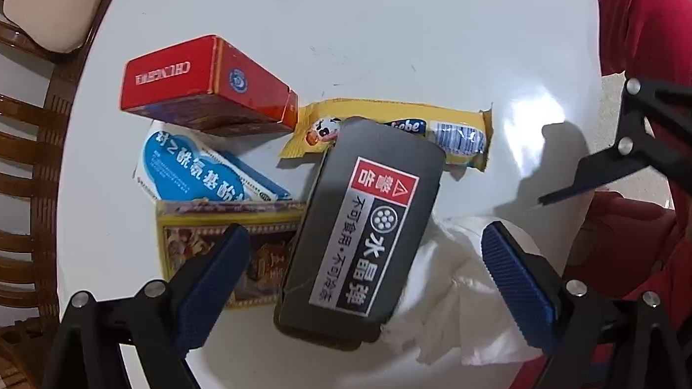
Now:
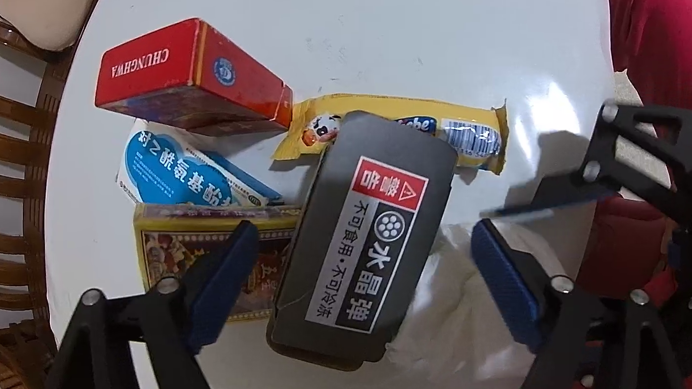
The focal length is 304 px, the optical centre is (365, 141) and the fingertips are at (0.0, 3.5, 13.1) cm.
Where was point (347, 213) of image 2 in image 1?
[346, 207]
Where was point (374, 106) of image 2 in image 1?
[371, 110]
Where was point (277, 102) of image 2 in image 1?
[283, 106]
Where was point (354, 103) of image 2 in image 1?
[353, 106]
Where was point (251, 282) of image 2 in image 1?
[261, 270]
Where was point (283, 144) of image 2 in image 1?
[289, 143]
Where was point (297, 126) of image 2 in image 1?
[302, 127]
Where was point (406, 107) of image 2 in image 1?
[400, 110]
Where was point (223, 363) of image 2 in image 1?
[231, 349]
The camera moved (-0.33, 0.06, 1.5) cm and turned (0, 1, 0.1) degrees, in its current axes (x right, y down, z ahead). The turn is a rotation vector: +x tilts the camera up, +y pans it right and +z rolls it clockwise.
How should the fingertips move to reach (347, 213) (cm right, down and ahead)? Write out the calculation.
Match in image 1: (346, 207)
Lens distortion: small
Without the rotation = (346, 207) rotated by (0, -1, -0.1) degrees = (341, 207)
Parallax in x = 341 - 347 = -6 px, too small to triangulate
Depth by eye: about 10.5 cm
Right of the camera = (x - centre x) * depth / focal length = (347 - 365) * 10.5 / 304 = -0.6 cm
Down from the camera = (y - centre y) * depth / focal length = (213 - 141) * 10.5 / 304 = 2.5 cm
From the fingertips = (right, down, depth) - fingertips = (-0.6, 2.5, 10.5) - (0.0, 3.5, 13.1) = (-0.6, -1.0, -2.6) cm
Would the fingertips close on that exact spot? maybe
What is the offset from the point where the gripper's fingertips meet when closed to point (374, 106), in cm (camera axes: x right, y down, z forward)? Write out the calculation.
Match in image 1: (371, 110)
Lens distortion: small
Without the rotation = (371, 110) rotated by (0, -1, -0.1) degrees = (366, 110)
Parallax in x = 366 - 374 = -8 px, too small to triangulate
Depth by eye: about 13.1 cm
Right of the camera = (x - centre x) * depth / focal length = (374 - 365) * 13.1 / 304 = 0.4 cm
Down from the camera = (y - centre y) * depth / focal length = (106 - 141) * 13.1 / 304 = -1.5 cm
From the fingertips = (right, down, depth) - fingertips = (0.4, -1.5, 13.1) - (0.0, 3.5, 13.1) = (0.4, -5.0, 0.0) cm
Would the fingertips close on that exact spot? no
